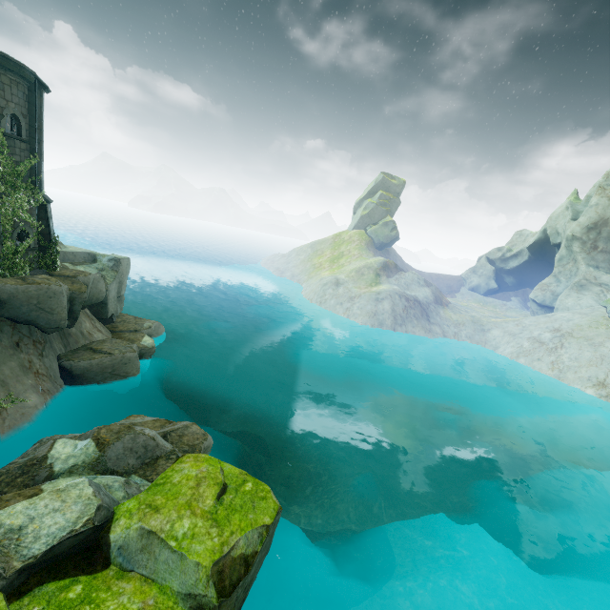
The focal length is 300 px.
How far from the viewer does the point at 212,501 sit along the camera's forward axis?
789 cm

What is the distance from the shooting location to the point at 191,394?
28688 mm

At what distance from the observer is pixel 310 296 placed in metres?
46.7

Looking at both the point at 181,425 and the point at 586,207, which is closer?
the point at 181,425

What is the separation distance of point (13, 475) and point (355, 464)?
19810mm

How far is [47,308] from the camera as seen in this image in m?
14.7

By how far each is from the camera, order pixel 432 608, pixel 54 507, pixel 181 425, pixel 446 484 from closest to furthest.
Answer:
pixel 54 507 < pixel 432 608 < pixel 181 425 < pixel 446 484

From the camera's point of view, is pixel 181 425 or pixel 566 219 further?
pixel 566 219

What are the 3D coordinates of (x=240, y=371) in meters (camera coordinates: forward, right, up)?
(35.38, -7.46, -7.68)

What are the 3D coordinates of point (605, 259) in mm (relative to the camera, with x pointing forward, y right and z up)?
(44531, 43905, 6610)

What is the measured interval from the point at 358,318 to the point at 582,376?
24.4m

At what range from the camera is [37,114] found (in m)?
15.5

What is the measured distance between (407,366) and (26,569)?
33016 millimetres

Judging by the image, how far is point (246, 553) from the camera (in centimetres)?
723

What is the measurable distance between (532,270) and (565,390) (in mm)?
39782

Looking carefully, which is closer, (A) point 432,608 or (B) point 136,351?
(A) point 432,608

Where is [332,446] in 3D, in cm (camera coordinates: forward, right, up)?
(2525, 225, -1172)

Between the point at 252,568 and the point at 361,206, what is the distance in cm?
6988

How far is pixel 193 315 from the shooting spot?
5072 centimetres

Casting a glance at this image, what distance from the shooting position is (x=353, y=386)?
3262 centimetres

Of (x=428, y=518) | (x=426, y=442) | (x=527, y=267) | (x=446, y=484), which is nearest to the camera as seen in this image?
(x=428, y=518)

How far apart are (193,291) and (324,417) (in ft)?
137

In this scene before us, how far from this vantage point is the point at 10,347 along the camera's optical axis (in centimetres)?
1412
